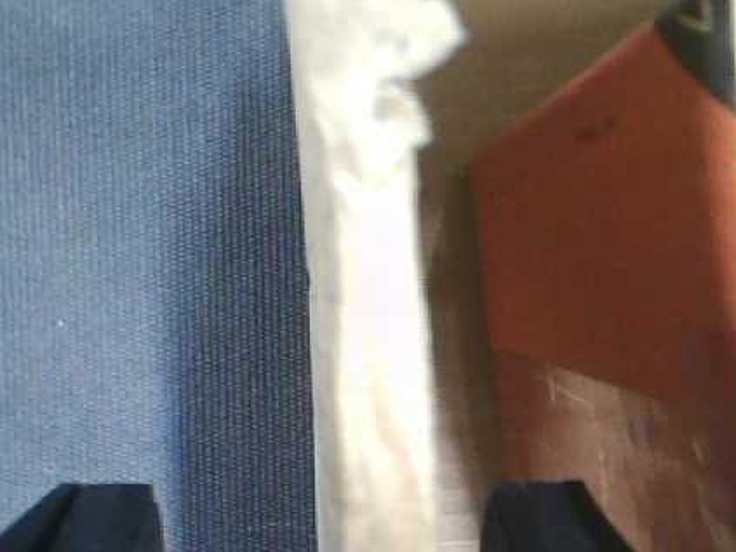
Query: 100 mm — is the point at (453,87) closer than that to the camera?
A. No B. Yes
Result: A
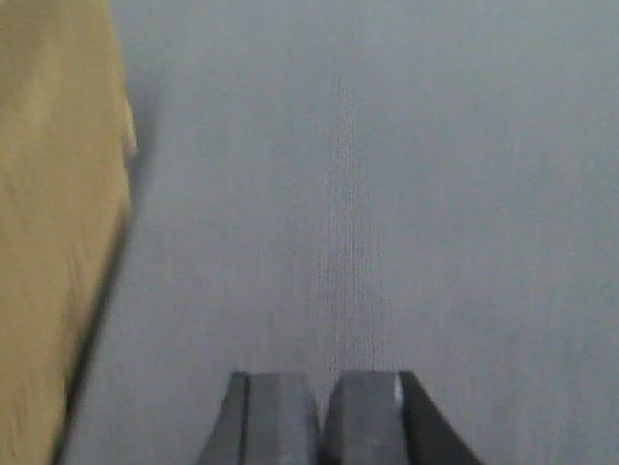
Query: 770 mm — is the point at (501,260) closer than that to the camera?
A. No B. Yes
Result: B
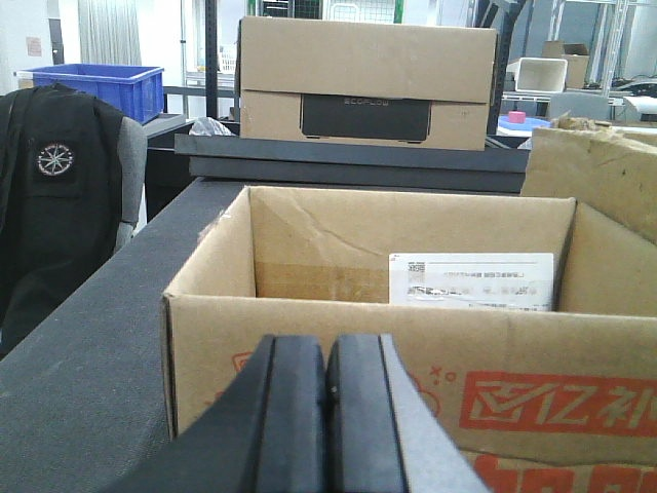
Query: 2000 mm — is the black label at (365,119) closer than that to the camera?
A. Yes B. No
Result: A
